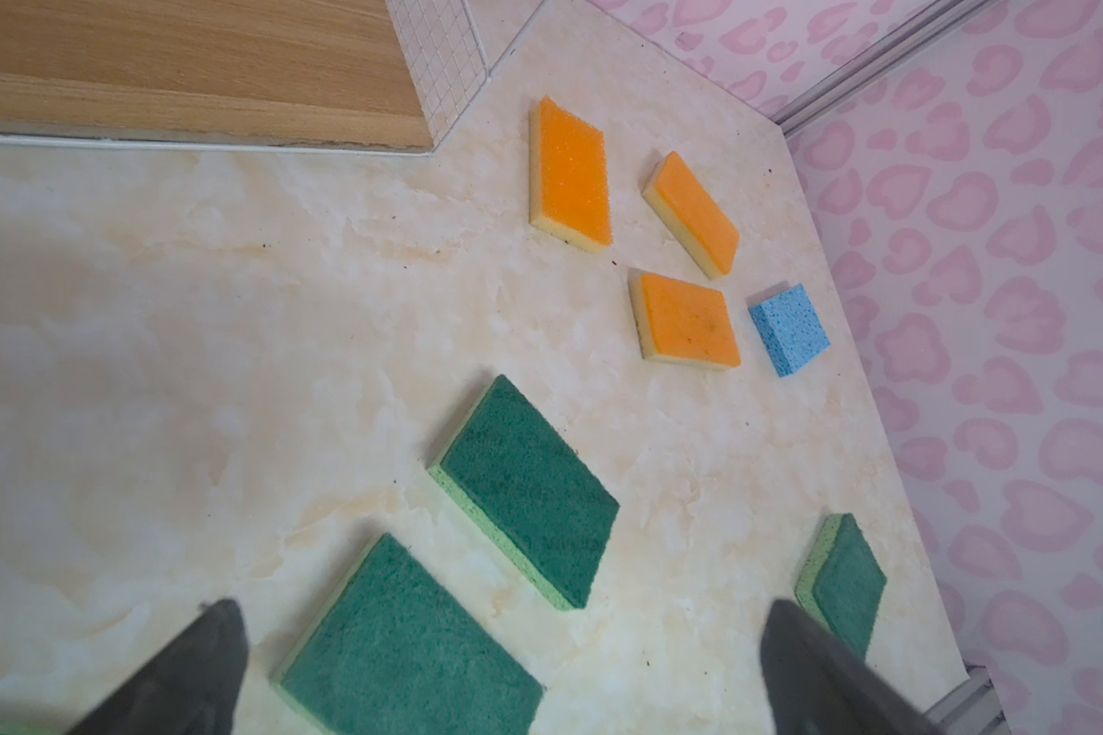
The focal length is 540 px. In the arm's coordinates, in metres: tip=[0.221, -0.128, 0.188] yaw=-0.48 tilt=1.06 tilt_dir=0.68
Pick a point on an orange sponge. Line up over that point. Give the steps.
Orange sponge: pixel (569, 181)
Where the gripper would land: (240, 625)
Gap right in the picture: about 0.187 m
Gap up in the picture: about 0.293 m
Picture right, in the arm's axes = (cos(yaw), sin(yaw)) = (cos(-0.48), sin(-0.48)) = (0.887, -0.462)
Picture up, in the arm's axes = (-sin(yaw), cos(yaw)) = (0.462, 0.887)
Move = gap right * picture right + gap up * picture up = 0.187 * (0.887, -0.462) + 0.293 * (0.462, 0.887) = (0.301, 0.173) m
New position = tip + move = (0.221, -0.128) + (0.301, 0.173) = (0.522, 0.045) m
Length of the move = sqrt(0.301^2 + 0.173^2) = 0.347 m
Lined up before the move (within 0.02 m)? 0.347 >= 0.02, so no
